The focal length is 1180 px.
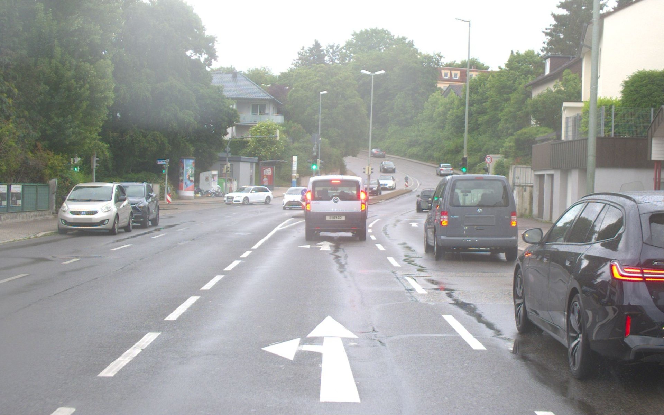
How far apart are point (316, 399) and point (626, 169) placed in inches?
1430

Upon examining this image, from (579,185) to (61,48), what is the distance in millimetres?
22060

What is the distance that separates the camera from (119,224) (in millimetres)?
35872

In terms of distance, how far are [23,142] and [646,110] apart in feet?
73.8

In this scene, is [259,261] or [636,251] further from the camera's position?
[259,261]

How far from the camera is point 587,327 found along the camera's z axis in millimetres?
8422

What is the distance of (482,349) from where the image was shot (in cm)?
1137

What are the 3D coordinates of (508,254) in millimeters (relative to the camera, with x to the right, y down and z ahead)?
(3754, 1055, 24833)

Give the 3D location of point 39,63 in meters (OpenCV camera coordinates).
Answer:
(-10.75, -5.16, 43.90)

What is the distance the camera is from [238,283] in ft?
60.5

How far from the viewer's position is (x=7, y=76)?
39.2 metres

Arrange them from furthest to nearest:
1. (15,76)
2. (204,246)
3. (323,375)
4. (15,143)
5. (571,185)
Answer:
(571,185)
(15,76)
(15,143)
(204,246)
(323,375)

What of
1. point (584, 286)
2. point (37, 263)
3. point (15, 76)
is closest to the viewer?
point (584, 286)

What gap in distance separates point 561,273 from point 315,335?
4.34m

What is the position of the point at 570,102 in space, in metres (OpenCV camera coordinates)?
(13.87, -5.77, 68.22)

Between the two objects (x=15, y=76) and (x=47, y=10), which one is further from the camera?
(x=47, y=10)

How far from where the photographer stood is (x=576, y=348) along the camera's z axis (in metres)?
8.39

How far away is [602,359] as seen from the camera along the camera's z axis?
827cm

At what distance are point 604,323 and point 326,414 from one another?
2.02 m

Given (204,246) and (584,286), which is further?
(204,246)

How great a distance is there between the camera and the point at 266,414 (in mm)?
8037

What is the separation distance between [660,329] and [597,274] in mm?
569

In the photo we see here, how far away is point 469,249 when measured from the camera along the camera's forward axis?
81.9 ft
